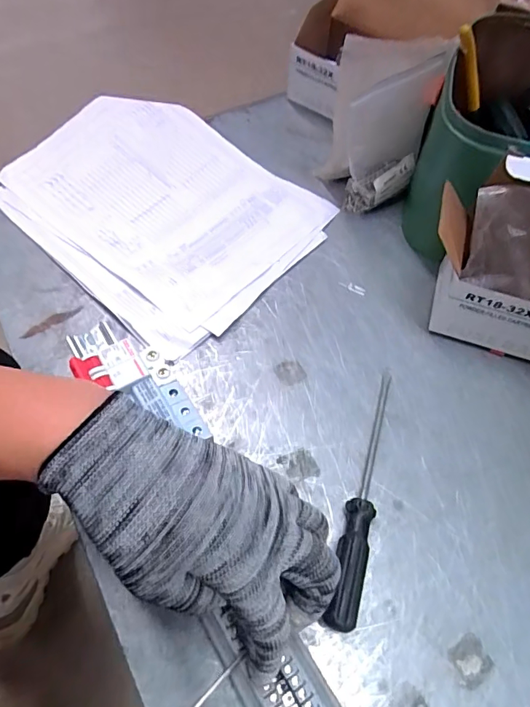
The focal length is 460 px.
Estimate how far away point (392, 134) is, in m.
0.415
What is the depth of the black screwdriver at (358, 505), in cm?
33.8
